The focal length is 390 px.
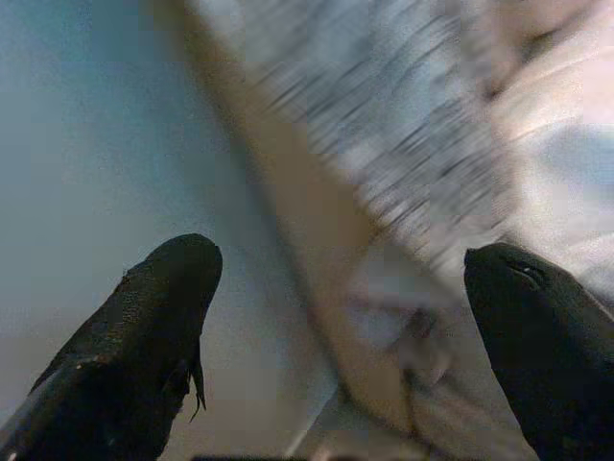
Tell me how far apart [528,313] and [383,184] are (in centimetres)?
14.6

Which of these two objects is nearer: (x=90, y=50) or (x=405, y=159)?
(x=405, y=159)

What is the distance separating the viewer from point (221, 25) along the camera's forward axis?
168mm

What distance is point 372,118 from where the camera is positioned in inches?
7.84

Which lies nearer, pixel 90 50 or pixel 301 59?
pixel 301 59

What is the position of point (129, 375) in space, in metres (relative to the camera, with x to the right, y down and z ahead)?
(-0.027, 0.022, 0.061)

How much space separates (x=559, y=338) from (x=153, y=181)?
317 millimetres

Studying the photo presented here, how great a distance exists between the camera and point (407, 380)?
1.705 feet

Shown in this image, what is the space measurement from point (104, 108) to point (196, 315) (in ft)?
0.85

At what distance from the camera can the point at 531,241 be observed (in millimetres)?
278

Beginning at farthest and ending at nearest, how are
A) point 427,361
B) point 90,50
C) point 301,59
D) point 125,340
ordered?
point 427,361, point 90,50, point 301,59, point 125,340

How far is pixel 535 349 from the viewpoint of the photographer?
7.3 cm

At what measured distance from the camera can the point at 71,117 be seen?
27.1cm

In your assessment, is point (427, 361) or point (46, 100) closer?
point (46, 100)

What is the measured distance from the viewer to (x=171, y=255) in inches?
3.33

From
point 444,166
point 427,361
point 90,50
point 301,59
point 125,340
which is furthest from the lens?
point 427,361

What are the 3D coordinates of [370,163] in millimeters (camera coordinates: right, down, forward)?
(33, -37, 209)

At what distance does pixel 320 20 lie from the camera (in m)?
0.18

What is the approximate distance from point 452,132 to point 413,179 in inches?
1.35

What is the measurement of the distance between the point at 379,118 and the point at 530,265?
0.14 m

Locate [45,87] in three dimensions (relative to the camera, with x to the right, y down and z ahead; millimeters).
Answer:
(-169, -94, 255)

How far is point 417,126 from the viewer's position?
209mm

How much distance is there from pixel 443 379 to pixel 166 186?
14.73 inches
